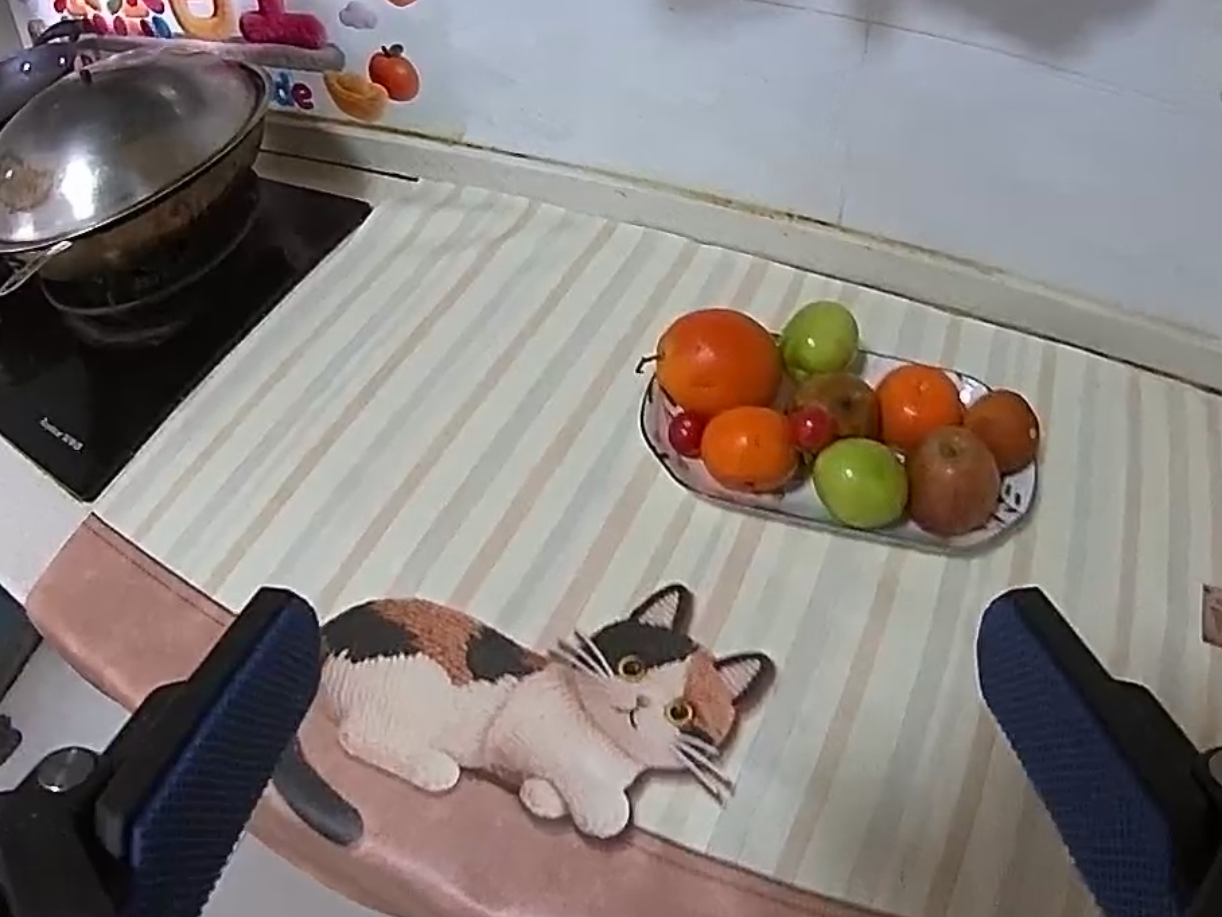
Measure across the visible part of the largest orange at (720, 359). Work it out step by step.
True span: about 8.1 cm
Endpoints: (657, 375), (776, 346)
Span in pixels = sqrt((776 - 657)^2 + (375 - 346)^2) = 122 px
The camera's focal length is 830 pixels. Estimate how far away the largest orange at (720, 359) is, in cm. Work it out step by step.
Distance = focal length * true span / span in pixels = 830 * 8.1 / 122 = 55.1 cm
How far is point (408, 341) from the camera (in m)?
0.649
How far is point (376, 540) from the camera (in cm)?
51.6
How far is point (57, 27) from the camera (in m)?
0.856
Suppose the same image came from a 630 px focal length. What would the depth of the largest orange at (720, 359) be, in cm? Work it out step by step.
Distance = focal length * true span / span in pixels = 630 * 8.1 / 122 = 41.8 cm
